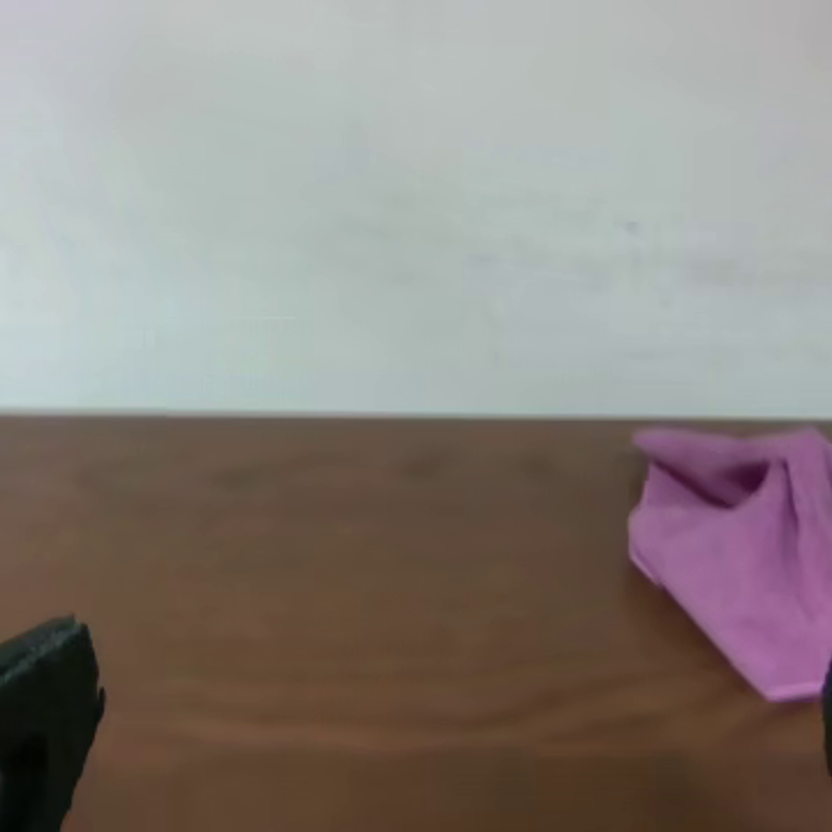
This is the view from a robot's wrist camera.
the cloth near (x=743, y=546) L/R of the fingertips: right
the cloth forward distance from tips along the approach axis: 27.3 cm
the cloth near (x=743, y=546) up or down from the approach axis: down
